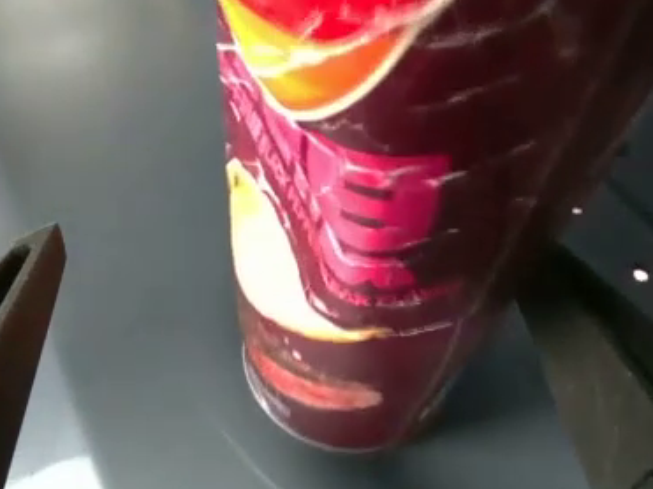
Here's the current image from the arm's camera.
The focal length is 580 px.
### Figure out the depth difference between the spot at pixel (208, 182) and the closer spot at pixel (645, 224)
53 mm

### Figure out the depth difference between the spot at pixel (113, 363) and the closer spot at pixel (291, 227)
108 mm

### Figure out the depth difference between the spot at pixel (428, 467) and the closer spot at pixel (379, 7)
134 mm

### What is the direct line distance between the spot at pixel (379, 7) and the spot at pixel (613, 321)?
66 mm

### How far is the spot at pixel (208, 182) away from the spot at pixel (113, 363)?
84 mm

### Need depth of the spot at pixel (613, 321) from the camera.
96 mm

